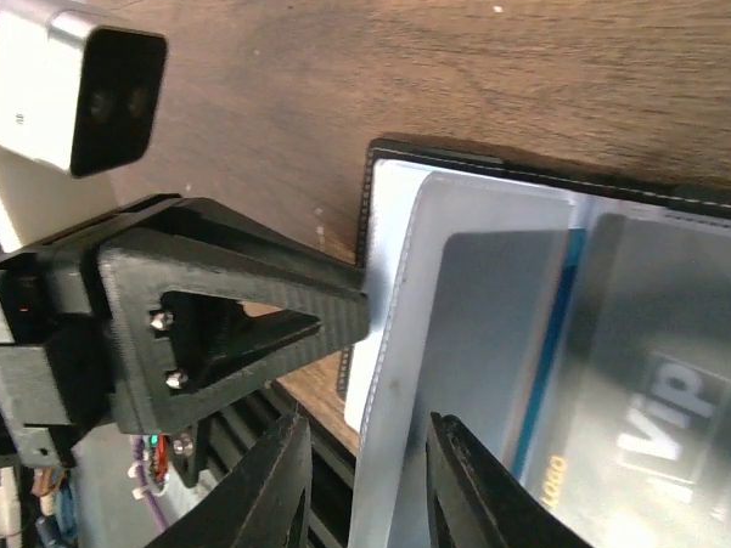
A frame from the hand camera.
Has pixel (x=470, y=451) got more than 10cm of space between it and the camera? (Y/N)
N
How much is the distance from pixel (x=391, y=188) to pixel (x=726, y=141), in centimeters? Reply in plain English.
The direct distance between pixel (x=391, y=188) and pixel (x=726, y=141) works out to 8.5cm.
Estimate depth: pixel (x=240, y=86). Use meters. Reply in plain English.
In camera coordinates, pixel (x=240, y=86) has a depth of 0.245m.
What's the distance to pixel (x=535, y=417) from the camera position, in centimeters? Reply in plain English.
From where the picture was taken, pixel (x=535, y=417) is about 12.8cm away.
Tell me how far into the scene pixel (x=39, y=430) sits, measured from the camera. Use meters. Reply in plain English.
Along the camera's viewing axis, pixel (x=39, y=430) is 0.133m out.
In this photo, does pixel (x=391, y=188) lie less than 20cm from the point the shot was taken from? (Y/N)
Y
